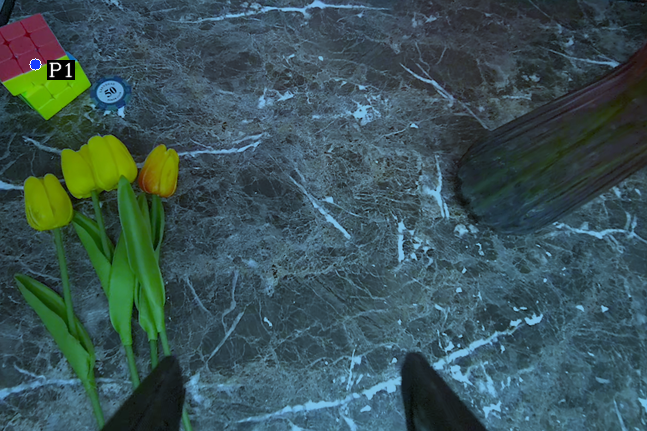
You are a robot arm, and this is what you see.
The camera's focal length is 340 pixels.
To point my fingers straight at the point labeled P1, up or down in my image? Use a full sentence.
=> The gripper, to aim squarely at the point labeled P1, must move in the image up.
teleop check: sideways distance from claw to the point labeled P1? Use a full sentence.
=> Taken left-right from the claw, the point labeled P1 is located 22.1 centimeters left.
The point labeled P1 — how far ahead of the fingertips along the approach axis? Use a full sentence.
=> The approach-axis offset between the TCP and the point labeled P1 is 24.4 centimeters.
